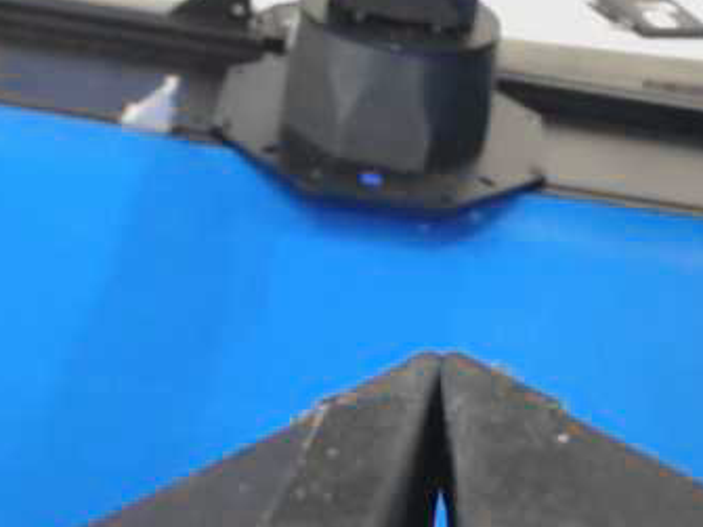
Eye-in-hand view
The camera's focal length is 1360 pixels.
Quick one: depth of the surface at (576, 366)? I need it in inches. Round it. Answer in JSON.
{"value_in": 27}
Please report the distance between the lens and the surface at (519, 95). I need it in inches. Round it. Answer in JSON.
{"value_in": 37}
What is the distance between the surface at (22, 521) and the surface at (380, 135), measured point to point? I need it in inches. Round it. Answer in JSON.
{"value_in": 13}
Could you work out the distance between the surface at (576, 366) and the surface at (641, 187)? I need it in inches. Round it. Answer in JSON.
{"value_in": 8}
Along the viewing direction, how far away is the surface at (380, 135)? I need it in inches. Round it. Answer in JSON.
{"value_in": 31}
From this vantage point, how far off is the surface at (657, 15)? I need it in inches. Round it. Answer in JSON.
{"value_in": 47}
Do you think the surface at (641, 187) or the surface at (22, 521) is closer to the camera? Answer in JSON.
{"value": "surface at (22, 521)"}
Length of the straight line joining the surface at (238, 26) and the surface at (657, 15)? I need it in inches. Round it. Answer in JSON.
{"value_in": 17}
